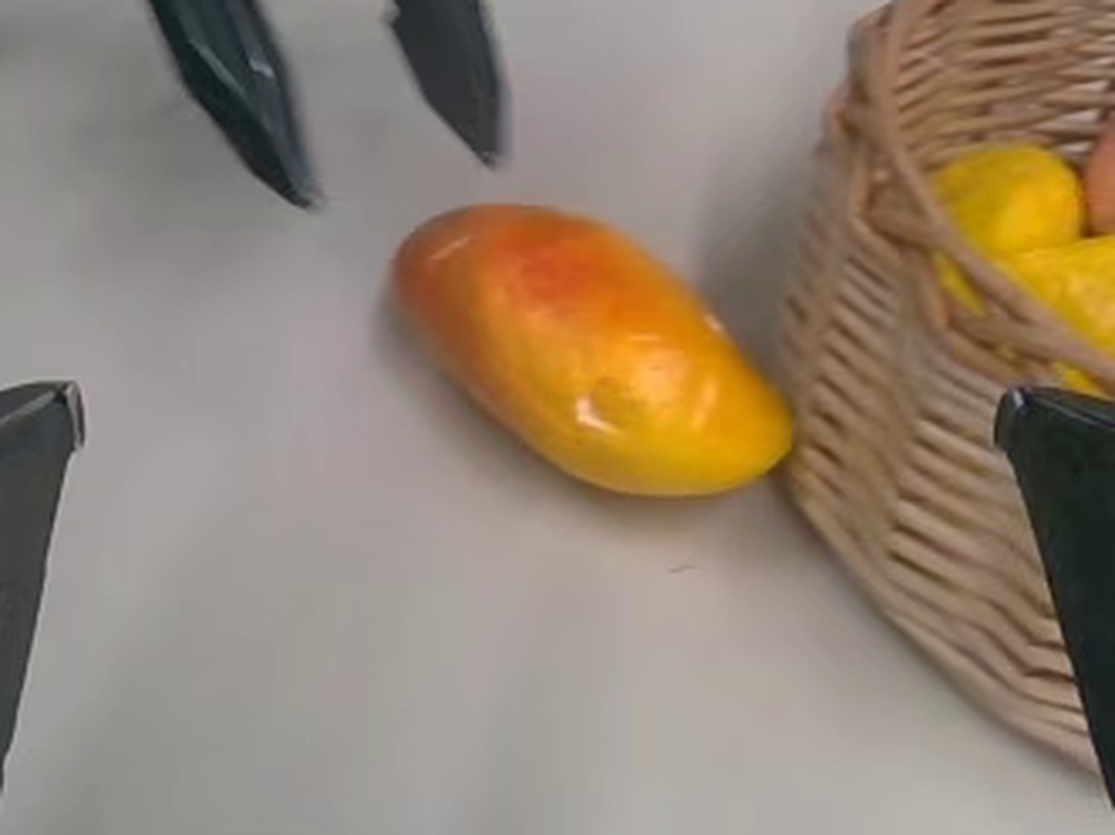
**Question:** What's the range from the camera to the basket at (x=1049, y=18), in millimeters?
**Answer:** about 336 millimeters

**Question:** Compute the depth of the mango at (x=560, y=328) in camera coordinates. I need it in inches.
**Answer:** about 11.9 inches

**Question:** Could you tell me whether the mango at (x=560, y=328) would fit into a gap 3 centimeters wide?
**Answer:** no

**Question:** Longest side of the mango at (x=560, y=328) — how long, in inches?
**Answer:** about 3.9 inches

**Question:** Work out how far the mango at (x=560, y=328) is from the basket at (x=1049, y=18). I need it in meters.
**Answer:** about 0.152 meters

